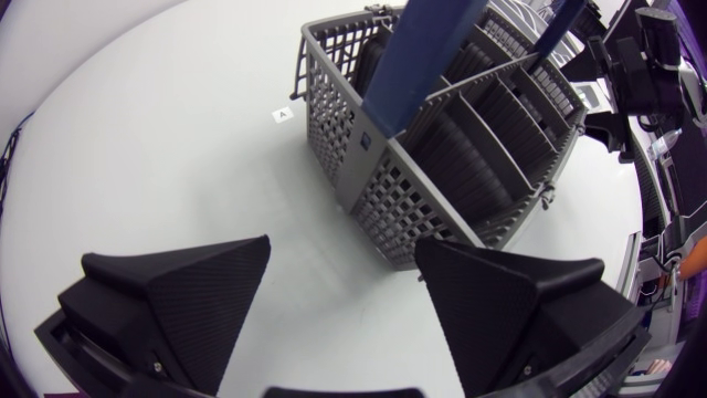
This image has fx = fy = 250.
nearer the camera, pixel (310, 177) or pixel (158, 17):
Pixel (310, 177)
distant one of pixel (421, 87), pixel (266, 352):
Pixel (266, 352)
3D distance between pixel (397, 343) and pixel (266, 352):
0.102 metres
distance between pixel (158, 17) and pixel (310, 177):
0.440 metres
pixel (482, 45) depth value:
0.174 metres
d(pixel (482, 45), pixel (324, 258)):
0.226 metres
